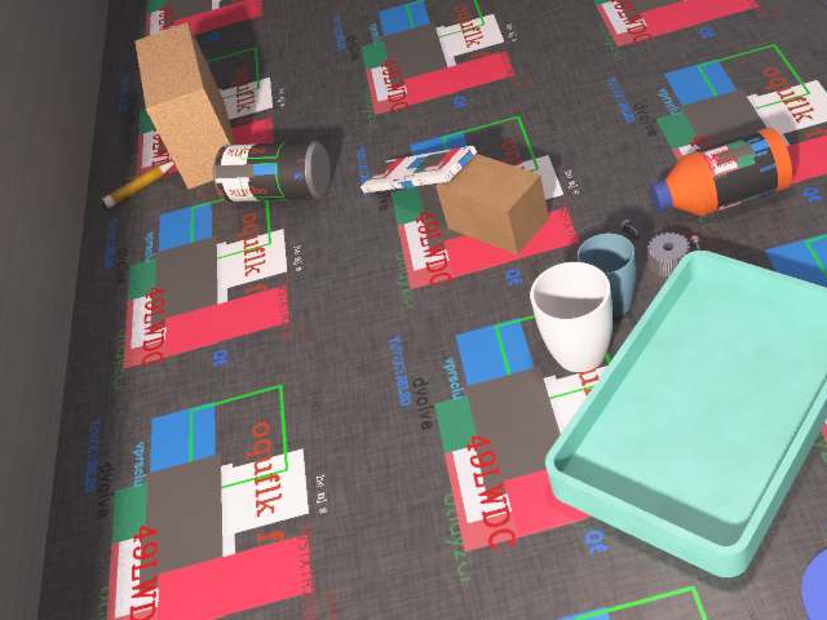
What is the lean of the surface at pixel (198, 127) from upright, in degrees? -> ~0 deg
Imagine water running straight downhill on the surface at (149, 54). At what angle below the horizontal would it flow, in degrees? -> ~0 deg
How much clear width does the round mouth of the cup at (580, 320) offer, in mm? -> ~65 millimeters
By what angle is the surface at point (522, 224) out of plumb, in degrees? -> ~0 deg
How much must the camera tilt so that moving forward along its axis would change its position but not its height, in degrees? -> ~46 deg
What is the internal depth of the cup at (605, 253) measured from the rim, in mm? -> ~62 millimeters
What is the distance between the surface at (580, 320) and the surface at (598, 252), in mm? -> ~122 millimeters
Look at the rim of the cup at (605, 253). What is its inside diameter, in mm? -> ~50 millimeters
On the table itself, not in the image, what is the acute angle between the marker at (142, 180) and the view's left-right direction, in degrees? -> ~36 deg
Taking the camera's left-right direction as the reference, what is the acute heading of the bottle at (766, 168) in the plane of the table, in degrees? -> ~12 deg
